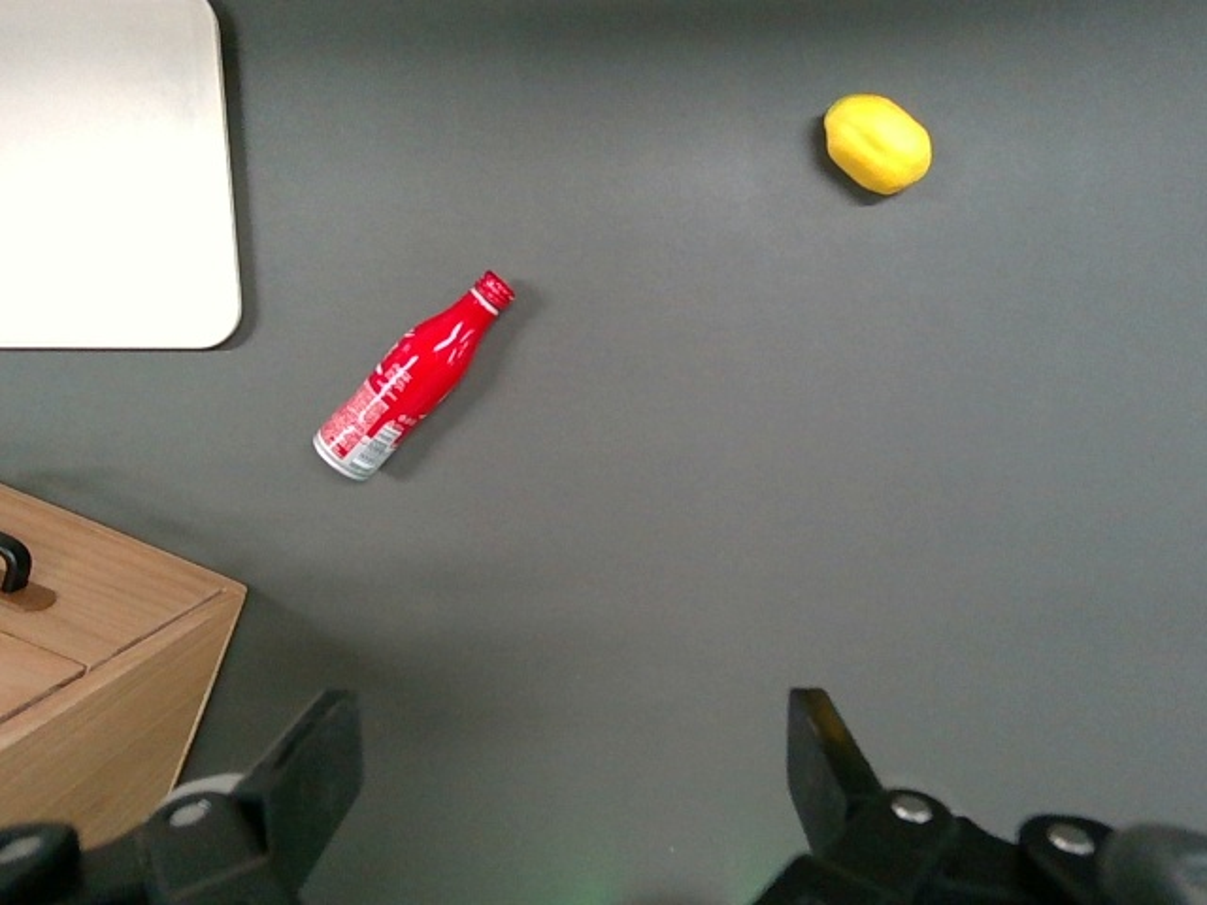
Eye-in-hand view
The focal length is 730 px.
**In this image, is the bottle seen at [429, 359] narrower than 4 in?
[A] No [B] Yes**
[B]

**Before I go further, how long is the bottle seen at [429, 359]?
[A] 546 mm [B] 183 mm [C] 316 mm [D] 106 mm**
[B]

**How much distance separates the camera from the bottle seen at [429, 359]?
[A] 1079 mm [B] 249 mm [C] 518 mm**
[C]

